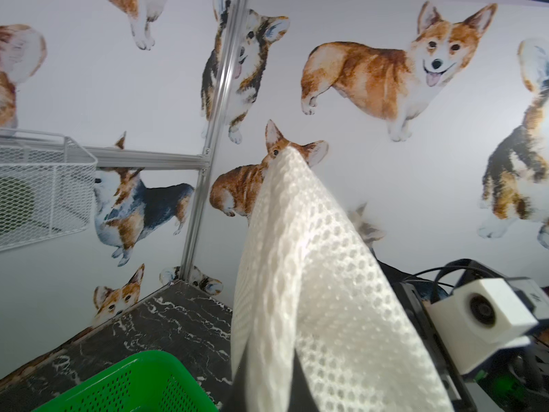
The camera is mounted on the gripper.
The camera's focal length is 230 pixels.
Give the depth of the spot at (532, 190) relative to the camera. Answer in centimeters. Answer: About 51.3 centimetres.
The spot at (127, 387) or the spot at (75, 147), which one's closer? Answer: The spot at (75, 147).
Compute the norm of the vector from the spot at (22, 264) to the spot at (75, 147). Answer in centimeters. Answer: About 23.2 centimetres.
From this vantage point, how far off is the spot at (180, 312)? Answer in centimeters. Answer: About 70.2 centimetres.
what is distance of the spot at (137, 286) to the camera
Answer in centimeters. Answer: About 69.4 centimetres.
